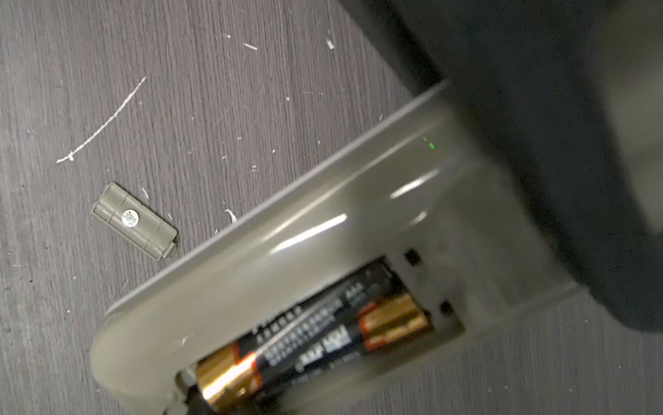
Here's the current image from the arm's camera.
**What depth does the camera see point column 432, row 224 at (centimetres)? Use a full sentence.**
Point column 432, row 224 is at a depth of 8.5 cm.

**Camera distance of point column 548, row 349 (centimetres)? Use a full sentence.**
Point column 548, row 349 has a depth from the camera of 40.7 cm.

**What distance separates point column 162, row 224 from the camera (centimetres)? Use a full sentence.**
Seen from the camera, point column 162, row 224 lies at a depth of 27.8 cm.

**Given point column 10, row 128 and point column 433, row 237, return the one farther from the camera. Use a full sentence.**
As for point column 10, row 128 and point column 433, row 237, the farther away is point column 10, row 128.

**How far is point column 69, row 51 from me, looking through this camera (centimetres)? Use a full sentence.**
Point column 69, row 51 is at a depth of 24.5 cm.

